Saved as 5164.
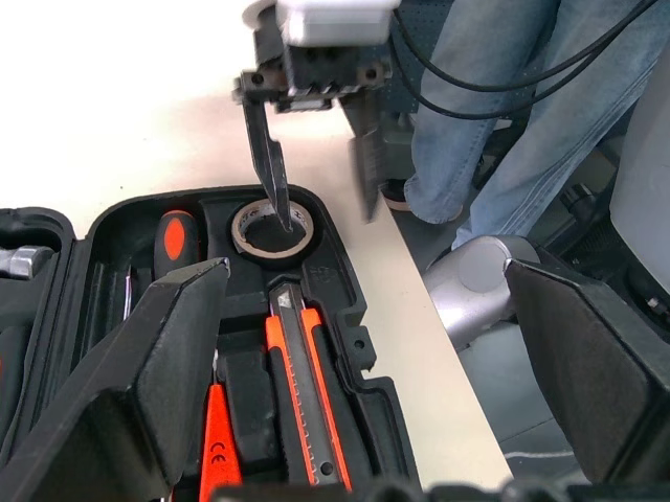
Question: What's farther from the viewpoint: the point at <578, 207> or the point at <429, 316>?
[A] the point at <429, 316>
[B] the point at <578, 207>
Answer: [B] the point at <578, 207>

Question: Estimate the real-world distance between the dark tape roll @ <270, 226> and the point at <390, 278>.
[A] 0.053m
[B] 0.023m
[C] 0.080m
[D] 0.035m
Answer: [C] 0.080m

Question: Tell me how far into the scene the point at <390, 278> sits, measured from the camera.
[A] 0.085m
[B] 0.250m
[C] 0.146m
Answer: [B] 0.250m

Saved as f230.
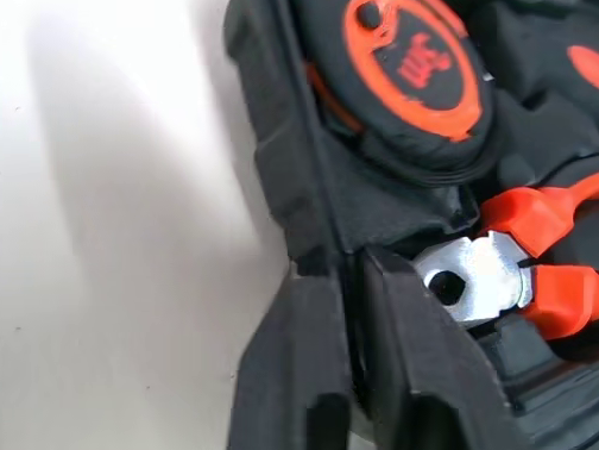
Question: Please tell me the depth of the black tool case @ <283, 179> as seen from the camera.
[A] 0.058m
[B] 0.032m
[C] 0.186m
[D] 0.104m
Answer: [D] 0.104m

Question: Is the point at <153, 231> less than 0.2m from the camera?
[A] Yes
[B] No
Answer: [A] Yes

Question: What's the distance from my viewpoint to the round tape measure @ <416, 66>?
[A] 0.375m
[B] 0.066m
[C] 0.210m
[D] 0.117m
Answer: [D] 0.117m

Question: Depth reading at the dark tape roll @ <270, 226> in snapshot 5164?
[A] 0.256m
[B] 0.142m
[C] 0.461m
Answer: [A] 0.256m

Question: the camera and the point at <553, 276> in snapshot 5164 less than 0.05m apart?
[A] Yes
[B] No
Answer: [B] No

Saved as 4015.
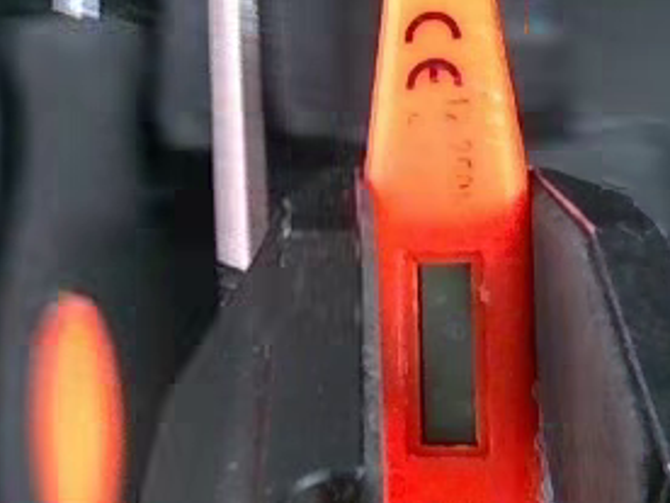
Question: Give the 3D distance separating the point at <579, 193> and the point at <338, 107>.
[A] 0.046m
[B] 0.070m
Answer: [A] 0.046m

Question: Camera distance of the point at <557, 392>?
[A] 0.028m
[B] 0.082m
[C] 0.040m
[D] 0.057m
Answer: [B] 0.082m

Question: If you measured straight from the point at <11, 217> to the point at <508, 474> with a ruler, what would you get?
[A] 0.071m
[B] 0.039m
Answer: [A] 0.071m

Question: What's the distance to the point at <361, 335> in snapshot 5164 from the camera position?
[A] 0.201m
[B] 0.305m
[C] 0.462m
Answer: [A] 0.201m

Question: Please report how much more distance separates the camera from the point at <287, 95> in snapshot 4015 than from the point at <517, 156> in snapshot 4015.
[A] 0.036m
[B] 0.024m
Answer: [A] 0.036m

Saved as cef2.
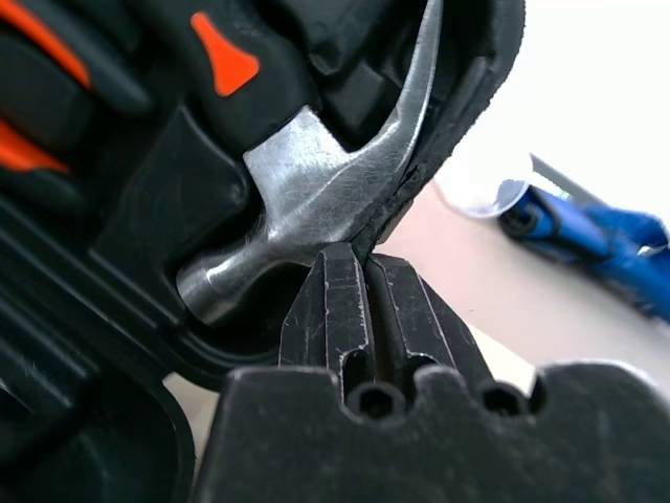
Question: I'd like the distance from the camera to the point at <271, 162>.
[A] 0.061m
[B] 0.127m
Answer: [B] 0.127m

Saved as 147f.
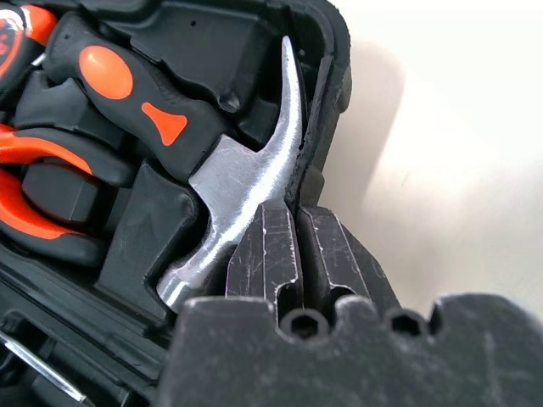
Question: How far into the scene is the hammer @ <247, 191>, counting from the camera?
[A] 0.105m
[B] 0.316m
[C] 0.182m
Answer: [A] 0.105m

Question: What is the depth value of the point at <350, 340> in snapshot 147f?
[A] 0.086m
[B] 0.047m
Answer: [B] 0.047m

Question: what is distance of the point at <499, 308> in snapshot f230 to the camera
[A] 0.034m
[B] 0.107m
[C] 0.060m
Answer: [B] 0.107m

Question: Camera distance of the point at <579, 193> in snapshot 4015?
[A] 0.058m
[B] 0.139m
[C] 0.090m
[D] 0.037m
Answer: [C] 0.090m

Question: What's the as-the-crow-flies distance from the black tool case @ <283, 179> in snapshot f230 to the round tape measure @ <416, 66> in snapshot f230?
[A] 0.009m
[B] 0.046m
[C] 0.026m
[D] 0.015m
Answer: [B] 0.046m

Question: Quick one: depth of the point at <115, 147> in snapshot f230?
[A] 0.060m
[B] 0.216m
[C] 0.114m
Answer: [C] 0.114m

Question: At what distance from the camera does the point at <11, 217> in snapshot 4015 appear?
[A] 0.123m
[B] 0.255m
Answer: [A] 0.123m

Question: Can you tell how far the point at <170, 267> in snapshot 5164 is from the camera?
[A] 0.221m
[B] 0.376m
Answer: [A] 0.221m

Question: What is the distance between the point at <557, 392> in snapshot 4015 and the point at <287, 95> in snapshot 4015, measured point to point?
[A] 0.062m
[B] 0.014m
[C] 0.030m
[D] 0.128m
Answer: [A] 0.062m

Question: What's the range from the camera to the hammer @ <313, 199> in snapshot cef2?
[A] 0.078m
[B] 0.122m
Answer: [B] 0.122m

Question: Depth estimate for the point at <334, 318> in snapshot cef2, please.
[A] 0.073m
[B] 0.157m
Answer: [A] 0.073m

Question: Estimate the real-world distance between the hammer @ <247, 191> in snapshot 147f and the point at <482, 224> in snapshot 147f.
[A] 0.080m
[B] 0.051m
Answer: [A] 0.080m

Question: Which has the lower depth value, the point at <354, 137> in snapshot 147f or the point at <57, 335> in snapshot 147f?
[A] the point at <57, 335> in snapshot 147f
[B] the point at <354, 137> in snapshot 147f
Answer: [A] the point at <57, 335> in snapshot 147f

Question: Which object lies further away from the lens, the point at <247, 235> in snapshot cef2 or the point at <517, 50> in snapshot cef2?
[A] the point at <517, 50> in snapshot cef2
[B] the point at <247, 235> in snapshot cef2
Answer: [B] the point at <247, 235> in snapshot cef2

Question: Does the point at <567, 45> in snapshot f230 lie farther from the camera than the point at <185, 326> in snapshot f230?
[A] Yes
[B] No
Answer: [A] Yes

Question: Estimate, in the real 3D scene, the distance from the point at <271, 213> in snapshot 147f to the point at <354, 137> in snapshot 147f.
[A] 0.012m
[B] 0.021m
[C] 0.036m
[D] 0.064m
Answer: [D] 0.064m

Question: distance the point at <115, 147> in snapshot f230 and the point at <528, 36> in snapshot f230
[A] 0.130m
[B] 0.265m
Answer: [A] 0.130m

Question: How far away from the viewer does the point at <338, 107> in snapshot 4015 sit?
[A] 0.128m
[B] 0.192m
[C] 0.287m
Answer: [A] 0.128m

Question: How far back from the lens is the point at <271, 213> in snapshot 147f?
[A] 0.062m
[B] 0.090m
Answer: [B] 0.090m

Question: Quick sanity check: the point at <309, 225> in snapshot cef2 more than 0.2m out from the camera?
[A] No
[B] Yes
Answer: [A] No

